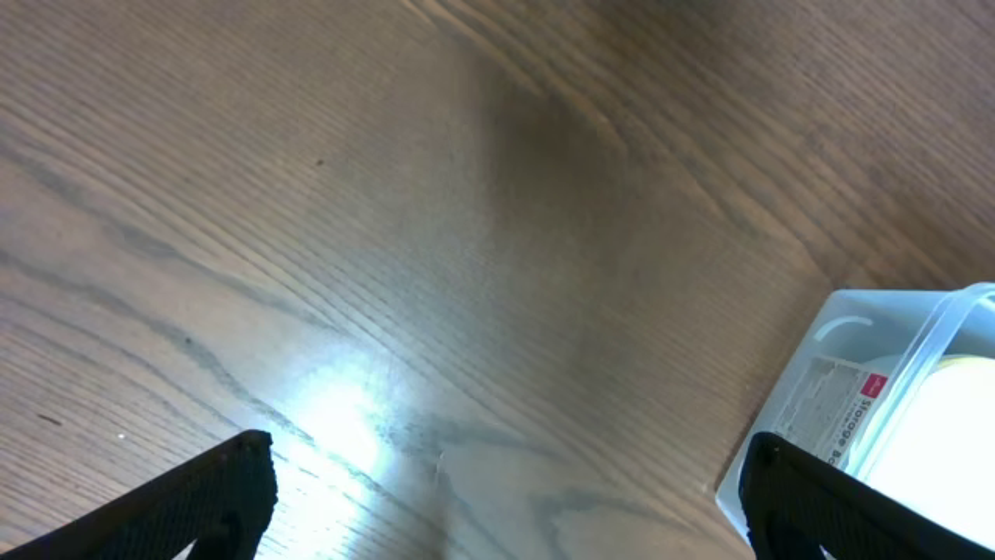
Q: How much reach is still needed along the approach axis to get level with the container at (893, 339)?
A. 28.2 centimetres B. 14.8 centimetres
A: B.
Q: gripper has to go right for the container?
A. Yes B. No
A: A.
